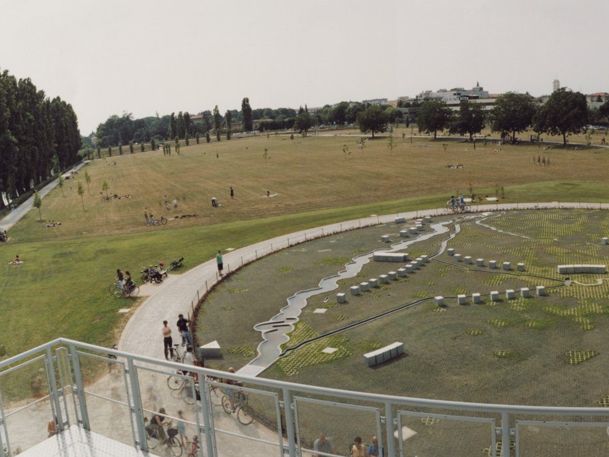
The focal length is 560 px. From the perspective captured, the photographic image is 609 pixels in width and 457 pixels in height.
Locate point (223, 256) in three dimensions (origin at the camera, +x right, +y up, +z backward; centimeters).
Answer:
(-809, -283, -5537)

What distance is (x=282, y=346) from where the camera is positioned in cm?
3303

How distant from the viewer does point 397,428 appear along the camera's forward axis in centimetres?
1137

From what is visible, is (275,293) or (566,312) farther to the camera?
(275,293)

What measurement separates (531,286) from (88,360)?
1360 inches

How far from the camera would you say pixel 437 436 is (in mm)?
12492

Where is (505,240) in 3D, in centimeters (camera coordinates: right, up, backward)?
(1937, -115, -5369)

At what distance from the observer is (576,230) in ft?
184

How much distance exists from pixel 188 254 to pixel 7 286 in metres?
16.6

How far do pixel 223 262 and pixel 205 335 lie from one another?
17420 millimetres

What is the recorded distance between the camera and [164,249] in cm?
6056

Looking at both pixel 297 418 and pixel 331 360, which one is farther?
pixel 331 360

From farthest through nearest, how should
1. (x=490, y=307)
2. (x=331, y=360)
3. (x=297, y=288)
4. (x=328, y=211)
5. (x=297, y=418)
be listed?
(x=328, y=211) > (x=297, y=288) > (x=490, y=307) > (x=331, y=360) > (x=297, y=418)

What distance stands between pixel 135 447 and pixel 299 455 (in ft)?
12.6

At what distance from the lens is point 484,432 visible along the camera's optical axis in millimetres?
11609

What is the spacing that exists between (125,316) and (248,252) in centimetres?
1851

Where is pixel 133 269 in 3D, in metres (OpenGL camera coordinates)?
(-16.12, -3.88, -52.62)

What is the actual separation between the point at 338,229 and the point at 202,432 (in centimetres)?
5235

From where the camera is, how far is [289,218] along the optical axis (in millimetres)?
75000

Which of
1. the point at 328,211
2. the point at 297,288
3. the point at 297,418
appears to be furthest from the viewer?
the point at 328,211

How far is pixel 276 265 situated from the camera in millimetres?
50750

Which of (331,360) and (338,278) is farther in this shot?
(338,278)

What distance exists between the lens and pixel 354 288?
41781mm
